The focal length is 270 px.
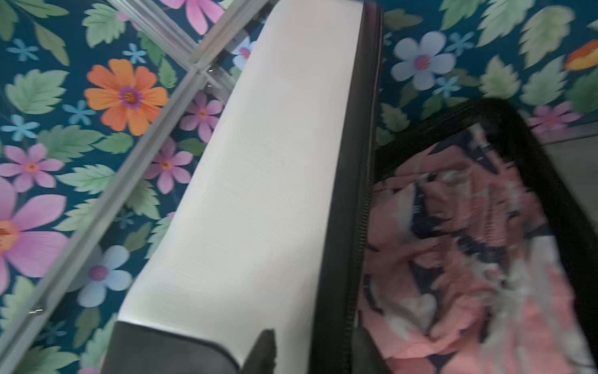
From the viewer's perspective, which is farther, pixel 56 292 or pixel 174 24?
pixel 174 24

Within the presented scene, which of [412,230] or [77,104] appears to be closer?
[412,230]

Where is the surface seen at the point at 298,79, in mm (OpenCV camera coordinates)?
(0, -63, 170)

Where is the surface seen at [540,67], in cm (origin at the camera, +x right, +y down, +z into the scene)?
(31.2, -14.4, 32.5)

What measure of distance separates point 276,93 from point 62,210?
0.431 metres

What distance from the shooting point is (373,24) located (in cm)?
18.6

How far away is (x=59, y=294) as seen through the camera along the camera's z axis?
38.8cm

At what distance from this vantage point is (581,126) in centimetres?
35.3

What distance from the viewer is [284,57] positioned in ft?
0.585

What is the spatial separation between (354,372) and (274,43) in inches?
7.21

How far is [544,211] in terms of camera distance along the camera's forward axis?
273 millimetres

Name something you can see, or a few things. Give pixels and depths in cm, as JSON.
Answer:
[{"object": "luggage", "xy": [261, 180], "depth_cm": 13.7}]

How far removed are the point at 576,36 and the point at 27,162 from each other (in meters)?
0.722

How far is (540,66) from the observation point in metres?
0.324

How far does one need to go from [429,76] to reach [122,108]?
51.0cm

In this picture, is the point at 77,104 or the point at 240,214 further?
the point at 77,104

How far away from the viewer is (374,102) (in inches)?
5.91

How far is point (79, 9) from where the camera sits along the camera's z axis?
46.2cm
